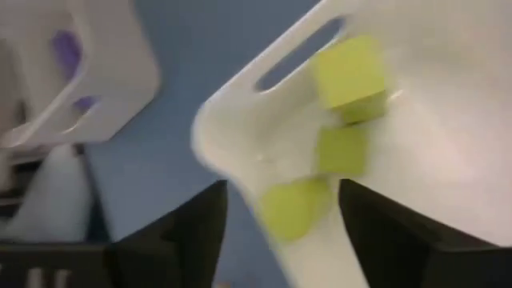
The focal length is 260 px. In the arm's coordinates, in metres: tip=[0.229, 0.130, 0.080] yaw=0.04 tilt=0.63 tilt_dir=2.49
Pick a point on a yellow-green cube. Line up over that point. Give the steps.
Yellow-green cube: pixel (347, 66)
Spot straight below the gripper: (303, 182)
Offset right in the picture ≈ 0.022 m
Offset up in the picture ≈ 0.056 m
Picture right, in the arm's axes = (cos(yaw), sin(yaw)) = (cos(0.04), sin(0.04)) = (0.999, 0.040)
Picture up, in the arm's axes = (-sin(yaw), cos(yaw)) = (-0.040, 0.999)
Move = offset right × picture right + offset up × picture up = 0.022 × (0.999, 0.040) + 0.056 × (-0.040, 0.999) = (0.020, 0.057) m
New position = tip + move = (0.229, 0.130) + (0.020, 0.057) = (0.249, 0.187) m
Length of the move = √(0.020² + 0.057²) = 0.060 m
Already lined up (within 0.02 m)? 0.060 ≥ 0.02, so no
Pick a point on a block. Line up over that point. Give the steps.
Block: pixel (342, 142)
Spot straight below the gripper: (303, 182)
Offset right in the picture ≈ 0.011 m
Offset up in the picture ≈ 0.022 m
Picture right, in the arm's axes = (cos(yaw), sin(yaw)) = (cos(0.04), sin(0.04)) = (0.999, 0.040)
Picture up, in the arm's axes = (-sin(yaw), cos(yaw)) = (-0.040, 0.999)
Move = offset right × picture right + offset up × picture up = 0.011 × (0.999, 0.040) + 0.022 × (-0.040, 0.999) = (0.010, 0.022) m
New position = tip + move = (0.229, 0.130) + (0.010, 0.022) = (0.239, 0.152) m
Length of the move = √(0.010² + 0.022²) = 0.024 m
Already lined up (within 0.02 m)? 0.024 ≥ 0.02, so no
